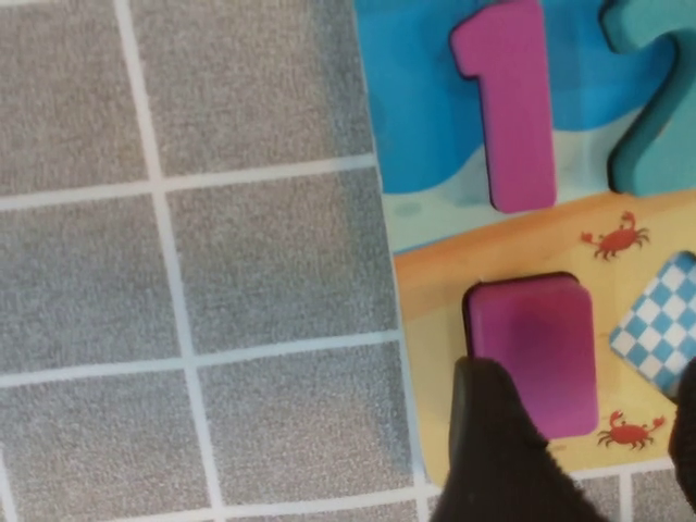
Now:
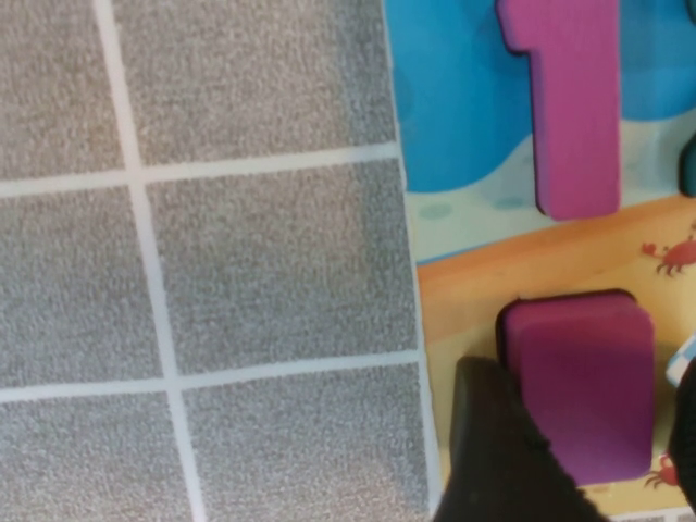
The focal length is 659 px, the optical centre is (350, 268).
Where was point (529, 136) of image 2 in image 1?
[481, 145]
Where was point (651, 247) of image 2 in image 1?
[589, 235]
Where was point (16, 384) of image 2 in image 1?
[54, 366]
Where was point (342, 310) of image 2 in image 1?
[332, 296]
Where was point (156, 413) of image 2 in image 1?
[175, 389]
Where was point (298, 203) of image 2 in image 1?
[293, 206]
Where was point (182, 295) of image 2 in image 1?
[196, 285]
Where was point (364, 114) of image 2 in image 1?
[347, 131]
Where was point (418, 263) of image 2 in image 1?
[394, 253]
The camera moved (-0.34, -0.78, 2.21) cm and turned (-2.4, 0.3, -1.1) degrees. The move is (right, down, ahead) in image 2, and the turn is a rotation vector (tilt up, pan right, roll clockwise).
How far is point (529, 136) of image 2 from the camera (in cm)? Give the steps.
In image 1: (481, 145)
Lens distortion: small
Without the rotation = (481, 145) rotated by (2.4, -0.3, 1.1) degrees = (481, 119)
Shift in x = 481 - 529 = -48 px
Pixels from centre = 481 - 350 = 131 px
Depth = (focal length * move right - pixels from centre * move ahead) / shift = (659 * (-0.34) - 131 * 2.21) / (-48) = (-224.06 - 289.51) / (-48) = -513.57 / (-48) = 10.7 cm
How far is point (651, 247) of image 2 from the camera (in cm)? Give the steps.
In image 1: (589, 235)
Lens distortion: small
Without the rotation = (589, 235) rotated by (2.4, -0.3, 1.1) degrees = (587, 212)
Shift in x = 587 - 651 = -64 px
Pixels from centre = 587 - 350 = 237 px
Depth = (focal length * move right - pixels from centre * move ahead) / shift = (659 * (-0.34) - 237 * 2.21) / (-64) = (-224.06 - 523.77) / (-64) = -747.83 / (-64) = 11.7 cm
